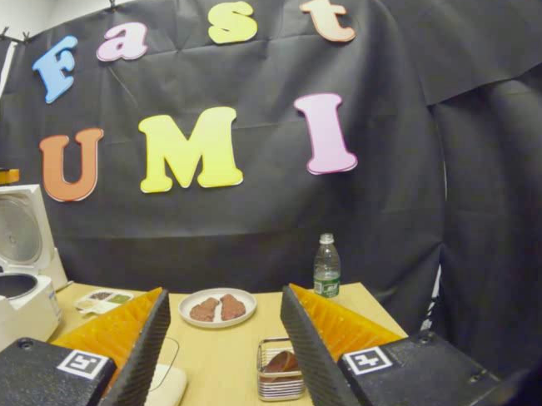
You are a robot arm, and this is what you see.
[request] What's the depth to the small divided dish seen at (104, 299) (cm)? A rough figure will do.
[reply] ~64 cm
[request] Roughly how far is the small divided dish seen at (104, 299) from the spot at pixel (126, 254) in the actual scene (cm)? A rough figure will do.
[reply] ~23 cm
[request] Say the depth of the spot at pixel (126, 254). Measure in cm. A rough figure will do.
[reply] ~84 cm
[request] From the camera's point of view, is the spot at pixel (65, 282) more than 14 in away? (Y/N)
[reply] Y
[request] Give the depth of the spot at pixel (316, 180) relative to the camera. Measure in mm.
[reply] ~872 mm
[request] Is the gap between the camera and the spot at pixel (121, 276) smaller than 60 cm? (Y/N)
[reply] N
